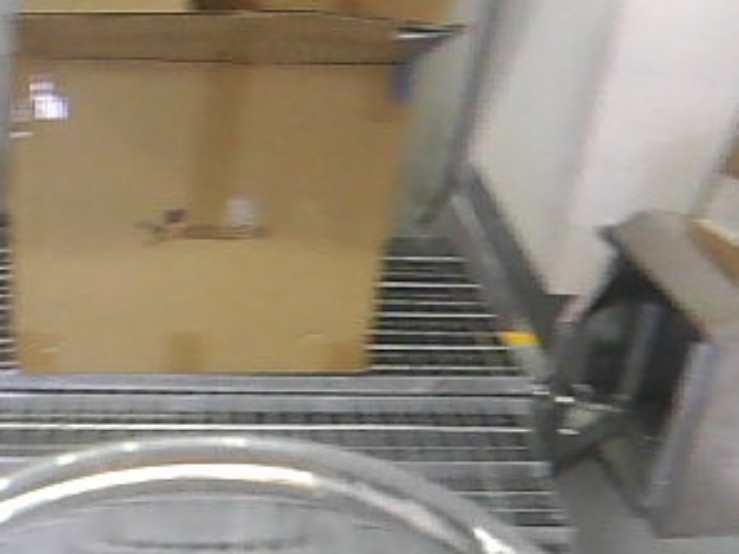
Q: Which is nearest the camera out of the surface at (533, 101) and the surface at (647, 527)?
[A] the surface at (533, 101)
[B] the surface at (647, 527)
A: B
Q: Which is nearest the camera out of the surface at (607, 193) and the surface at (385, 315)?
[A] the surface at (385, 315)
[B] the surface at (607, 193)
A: A
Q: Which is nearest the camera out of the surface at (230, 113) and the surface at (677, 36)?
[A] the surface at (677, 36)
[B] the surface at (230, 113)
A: B
